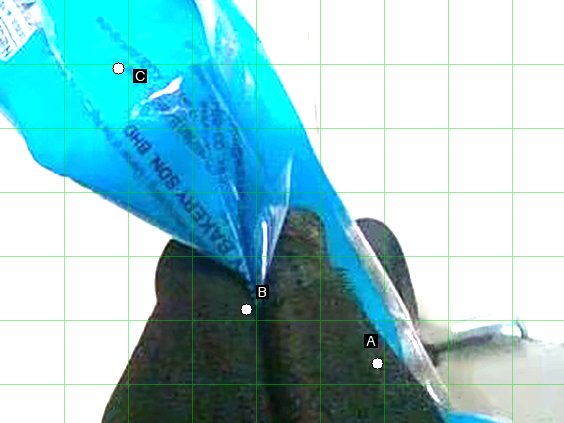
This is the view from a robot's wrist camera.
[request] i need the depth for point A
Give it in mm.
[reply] 68 mm
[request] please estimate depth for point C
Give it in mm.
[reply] 93 mm
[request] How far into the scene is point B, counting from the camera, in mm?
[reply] 75 mm
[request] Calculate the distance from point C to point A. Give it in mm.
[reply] 54 mm
